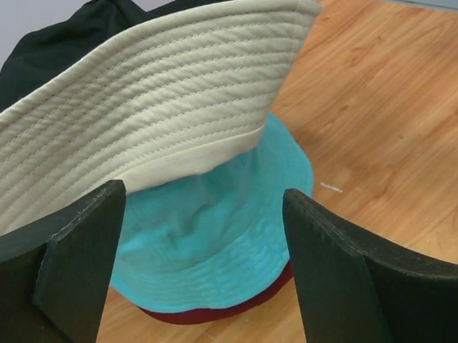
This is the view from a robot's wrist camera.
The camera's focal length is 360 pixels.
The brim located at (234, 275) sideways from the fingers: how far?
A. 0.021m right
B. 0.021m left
A
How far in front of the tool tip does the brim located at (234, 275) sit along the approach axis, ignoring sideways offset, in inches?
0.6in
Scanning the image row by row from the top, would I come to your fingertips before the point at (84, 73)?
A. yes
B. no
B
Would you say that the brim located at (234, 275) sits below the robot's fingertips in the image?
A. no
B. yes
B
